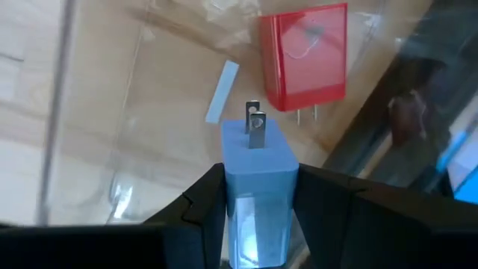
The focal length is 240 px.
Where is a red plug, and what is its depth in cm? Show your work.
Location: (306, 55)
Opposite edges: (263, 63), (346, 53)
Size in pixels = sqrt((346 - 263)^2 + (63 - 53)^2) = 84 px
Real size: about 5.1 cm
Distance = focal length * real size / size in pixels = 240 * 5.1 / 84 = 14.6 cm
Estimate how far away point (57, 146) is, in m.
0.158
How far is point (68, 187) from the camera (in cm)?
17.2
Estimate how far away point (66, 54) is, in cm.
13.8
